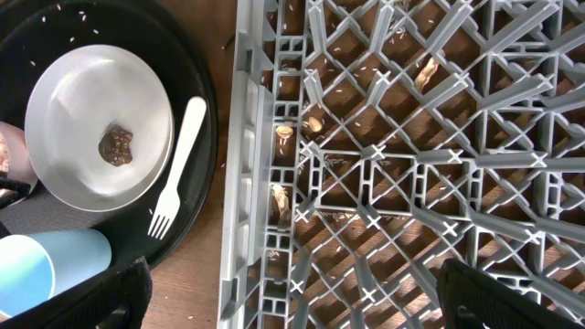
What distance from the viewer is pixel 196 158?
326 mm

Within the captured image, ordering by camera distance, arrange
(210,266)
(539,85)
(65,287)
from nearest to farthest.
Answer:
(539,85) → (65,287) → (210,266)

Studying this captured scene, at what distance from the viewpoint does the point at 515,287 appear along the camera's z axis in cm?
26.7

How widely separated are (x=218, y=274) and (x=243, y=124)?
187 mm

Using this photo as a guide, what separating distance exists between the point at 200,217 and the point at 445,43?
1.029ft

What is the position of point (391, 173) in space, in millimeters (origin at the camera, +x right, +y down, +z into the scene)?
(100, 9, 292)

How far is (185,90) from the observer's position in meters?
0.332

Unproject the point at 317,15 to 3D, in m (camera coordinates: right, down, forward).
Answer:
(0.022, -0.117, 0.233)

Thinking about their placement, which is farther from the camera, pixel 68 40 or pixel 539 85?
pixel 68 40

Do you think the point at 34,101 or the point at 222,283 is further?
the point at 34,101

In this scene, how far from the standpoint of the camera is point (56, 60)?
0.334 m

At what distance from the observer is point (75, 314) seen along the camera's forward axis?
0.207ft

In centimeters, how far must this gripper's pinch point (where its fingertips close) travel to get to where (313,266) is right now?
21.7

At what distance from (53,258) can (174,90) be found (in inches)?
7.86

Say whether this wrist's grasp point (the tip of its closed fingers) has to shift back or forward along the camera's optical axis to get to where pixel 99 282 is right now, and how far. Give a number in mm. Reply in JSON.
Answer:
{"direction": "back", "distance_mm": 22}

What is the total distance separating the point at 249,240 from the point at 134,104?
0.696ft

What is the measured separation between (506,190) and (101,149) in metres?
0.427

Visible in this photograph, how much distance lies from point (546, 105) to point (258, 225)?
0.940 feet

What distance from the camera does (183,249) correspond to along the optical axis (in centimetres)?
33.7

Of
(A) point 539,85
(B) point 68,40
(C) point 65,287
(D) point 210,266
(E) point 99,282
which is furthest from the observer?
(B) point 68,40

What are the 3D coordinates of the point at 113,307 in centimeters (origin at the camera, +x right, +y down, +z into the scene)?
(-4.6, 3.7, 7.7)

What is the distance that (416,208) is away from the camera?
0.274 meters

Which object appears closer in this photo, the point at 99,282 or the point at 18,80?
the point at 99,282

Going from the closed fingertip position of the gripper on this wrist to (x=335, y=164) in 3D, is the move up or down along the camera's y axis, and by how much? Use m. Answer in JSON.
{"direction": "up", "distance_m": 0.035}

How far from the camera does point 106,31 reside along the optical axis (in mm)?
351

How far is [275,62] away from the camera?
306 mm

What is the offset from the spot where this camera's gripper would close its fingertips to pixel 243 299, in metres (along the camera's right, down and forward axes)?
(-0.041, 0.084, 0.166)
